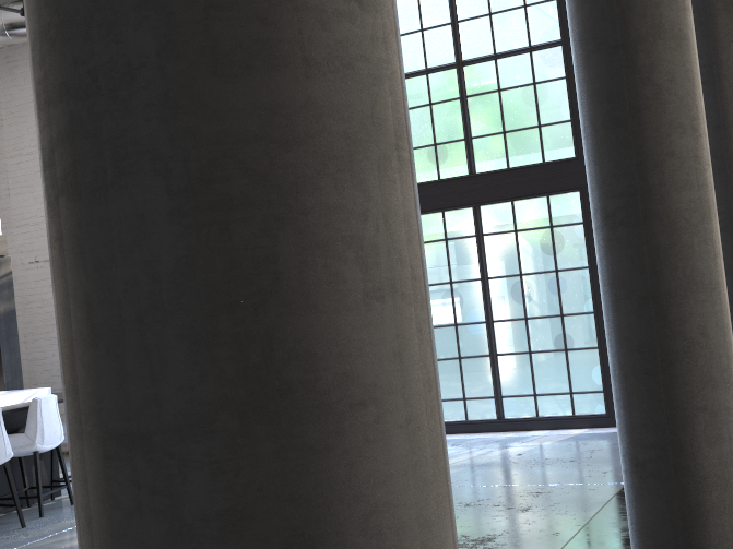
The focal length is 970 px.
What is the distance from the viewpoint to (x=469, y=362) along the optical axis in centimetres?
951

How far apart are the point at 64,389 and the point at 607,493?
5.44 meters

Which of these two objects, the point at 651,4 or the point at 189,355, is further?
the point at 651,4

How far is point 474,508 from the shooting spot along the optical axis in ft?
20.6

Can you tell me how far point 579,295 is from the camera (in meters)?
8.97

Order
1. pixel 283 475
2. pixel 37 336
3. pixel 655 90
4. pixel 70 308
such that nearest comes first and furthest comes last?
pixel 283 475 < pixel 70 308 < pixel 655 90 < pixel 37 336

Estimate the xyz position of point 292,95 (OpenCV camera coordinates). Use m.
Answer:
(-0.09, -0.22, 1.19)

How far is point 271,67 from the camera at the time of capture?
118 cm

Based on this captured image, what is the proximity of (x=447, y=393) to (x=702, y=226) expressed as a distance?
5.90 meters

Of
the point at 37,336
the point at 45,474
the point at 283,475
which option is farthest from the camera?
the point at 37,336

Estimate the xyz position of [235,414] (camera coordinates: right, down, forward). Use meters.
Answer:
(-0.15, 0.17, 1.16)

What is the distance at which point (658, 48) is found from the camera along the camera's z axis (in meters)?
3.91

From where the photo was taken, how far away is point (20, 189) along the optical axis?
38.7 feet

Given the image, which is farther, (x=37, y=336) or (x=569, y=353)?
(x=37, y=336)

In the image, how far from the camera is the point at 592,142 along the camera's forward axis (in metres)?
4.08

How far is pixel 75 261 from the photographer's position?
4.08 feet

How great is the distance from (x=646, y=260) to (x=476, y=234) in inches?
216

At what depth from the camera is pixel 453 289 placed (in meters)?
9.56

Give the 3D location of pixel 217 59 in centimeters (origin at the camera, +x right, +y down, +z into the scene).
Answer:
(-18, -26, 117)

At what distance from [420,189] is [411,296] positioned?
839 cm

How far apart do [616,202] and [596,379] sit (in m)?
5.21

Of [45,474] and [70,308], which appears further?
[45,474]

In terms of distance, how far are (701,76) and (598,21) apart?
3.11m
